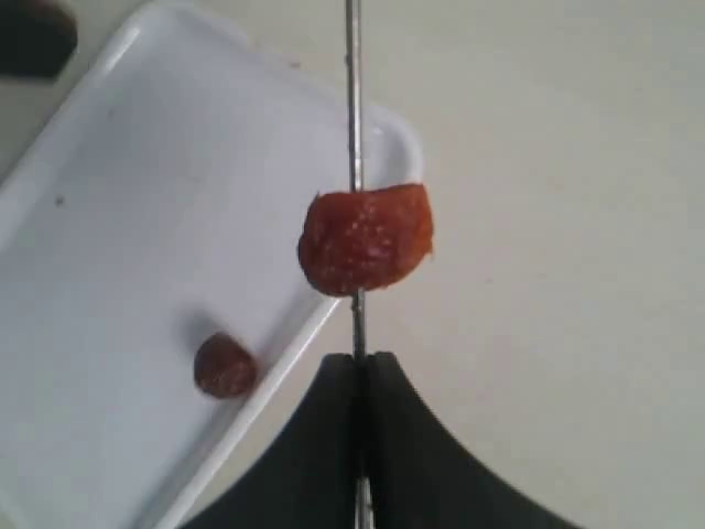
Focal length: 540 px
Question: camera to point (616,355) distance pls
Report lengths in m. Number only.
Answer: 0.207

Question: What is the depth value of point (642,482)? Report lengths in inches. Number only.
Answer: 7.7

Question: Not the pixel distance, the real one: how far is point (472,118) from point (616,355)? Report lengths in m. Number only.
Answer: 0.115

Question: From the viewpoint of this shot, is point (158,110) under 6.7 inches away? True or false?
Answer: False.

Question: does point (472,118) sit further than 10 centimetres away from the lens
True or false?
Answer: True.

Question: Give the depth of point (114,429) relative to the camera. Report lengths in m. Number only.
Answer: 0.255

